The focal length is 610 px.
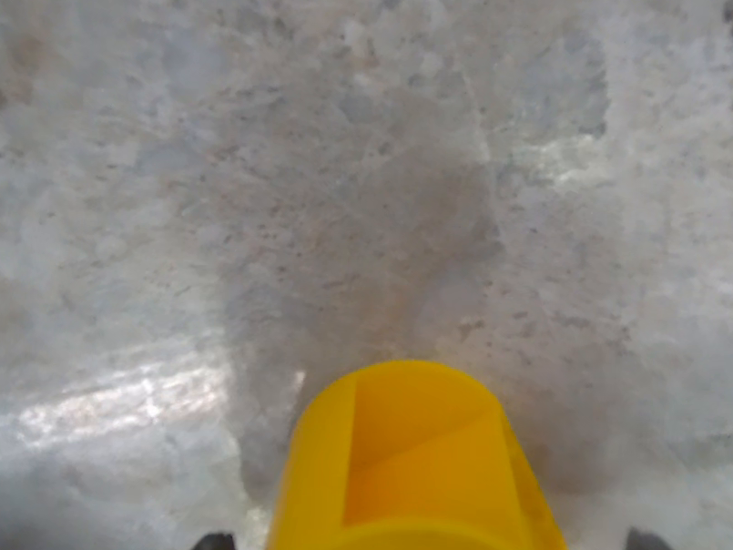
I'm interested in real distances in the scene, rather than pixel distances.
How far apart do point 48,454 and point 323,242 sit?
58mm

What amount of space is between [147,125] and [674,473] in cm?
10.0

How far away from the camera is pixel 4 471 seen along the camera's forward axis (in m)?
0.111

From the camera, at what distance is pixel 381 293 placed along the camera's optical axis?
94 mm

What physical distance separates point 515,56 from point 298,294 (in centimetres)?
4.5

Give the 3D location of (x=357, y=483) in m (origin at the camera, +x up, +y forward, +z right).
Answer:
(-0.024, 0.081, -0.001)

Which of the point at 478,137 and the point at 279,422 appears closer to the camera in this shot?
the point at 478,137

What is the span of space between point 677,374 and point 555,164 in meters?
0.040

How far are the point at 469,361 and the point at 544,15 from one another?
50 millimetres

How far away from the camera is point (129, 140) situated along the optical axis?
0.087 m

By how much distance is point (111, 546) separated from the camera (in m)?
0.117

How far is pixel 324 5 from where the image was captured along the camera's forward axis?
0.255 ft

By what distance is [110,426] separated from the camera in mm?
106

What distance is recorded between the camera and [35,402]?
10.5 centimetres

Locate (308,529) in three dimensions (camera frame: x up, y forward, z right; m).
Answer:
(-0.028, 0.078, -0.006)

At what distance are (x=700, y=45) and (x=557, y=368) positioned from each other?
0.164ft

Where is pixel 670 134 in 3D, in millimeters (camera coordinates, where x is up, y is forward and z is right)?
(19, 81, 43)

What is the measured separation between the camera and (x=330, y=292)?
9.4 centimetres

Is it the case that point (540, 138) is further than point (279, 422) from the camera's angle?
No

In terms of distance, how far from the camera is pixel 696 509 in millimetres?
108
